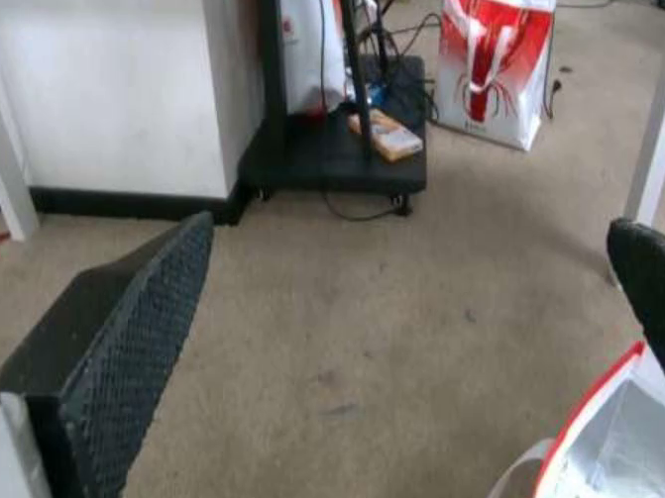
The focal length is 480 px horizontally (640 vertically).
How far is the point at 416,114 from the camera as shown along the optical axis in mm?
1239

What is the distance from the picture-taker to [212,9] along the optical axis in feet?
2.937

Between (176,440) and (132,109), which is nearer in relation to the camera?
(176,440)

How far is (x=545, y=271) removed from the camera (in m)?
0.914

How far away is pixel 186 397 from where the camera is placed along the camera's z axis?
75.1cm

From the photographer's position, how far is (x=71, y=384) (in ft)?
0.231

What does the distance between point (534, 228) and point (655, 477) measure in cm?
69.0

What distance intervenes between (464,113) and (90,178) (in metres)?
0.936

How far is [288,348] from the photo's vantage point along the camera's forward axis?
81.0 cm

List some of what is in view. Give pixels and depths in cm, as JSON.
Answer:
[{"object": "small red-print bag", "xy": [496, 61], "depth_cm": 119.7}, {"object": "black stand", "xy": [336, 148], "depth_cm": 112.7}]

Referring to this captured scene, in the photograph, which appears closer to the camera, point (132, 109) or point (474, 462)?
point (474, 462)

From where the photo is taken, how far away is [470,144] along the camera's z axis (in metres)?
1.289

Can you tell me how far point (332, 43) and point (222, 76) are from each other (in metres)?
0.278

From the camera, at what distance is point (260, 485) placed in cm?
63.8

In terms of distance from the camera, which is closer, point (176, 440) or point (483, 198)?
point (176, 440)

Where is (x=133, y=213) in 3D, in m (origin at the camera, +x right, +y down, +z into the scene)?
(-0.432, -0.060, 1.079)

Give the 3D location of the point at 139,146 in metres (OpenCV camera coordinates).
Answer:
(-0.396, -0.161, 1.011)

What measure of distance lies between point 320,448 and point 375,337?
0.631ft
